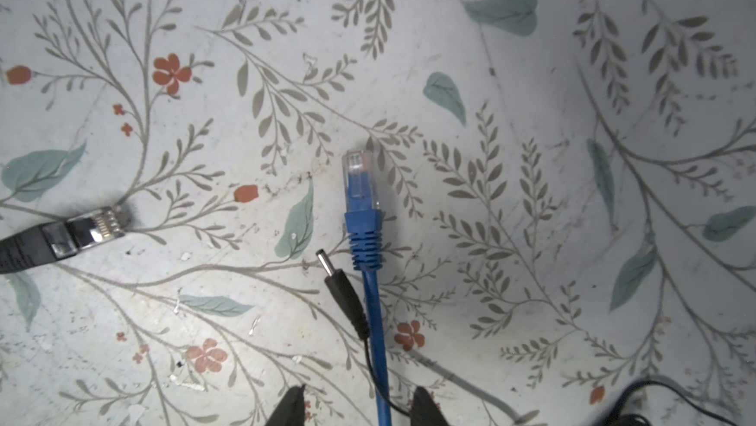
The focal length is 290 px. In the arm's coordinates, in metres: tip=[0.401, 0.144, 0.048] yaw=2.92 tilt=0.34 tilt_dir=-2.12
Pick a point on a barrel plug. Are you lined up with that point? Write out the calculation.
Barrel plug: at (340, 289)
Spot straight below the gripper: (345, 343)
Error right in the picture ≈ -0.003 m
Error up in the picture ≈ 0.028 m
Picture right, in the arm's axes = (cos(yaw), sin(yaw)) = (cos(2.92), sin(2.92)) = (-0.976, 0.220)
Picture up, in the arm's axes = (-sin(yaw), cos(yaw)) = (-0.220, -0.976)
Move = error right × picture right + error up × picture up = -0.003 × (-0.976, 0.220) + 0.028 × (-0.220, -0.976) = (-0.003, -0.028) m
Target = tip + move = (0.401, 0.144) + (-0.003, -0.028) = (0.398, 0.116) m
Length of the move = √((-0.003)² + (-0.028)²) = 0.028 m
Lined up (within 0.02 m)? 0.028 ≥ 0.02, so no
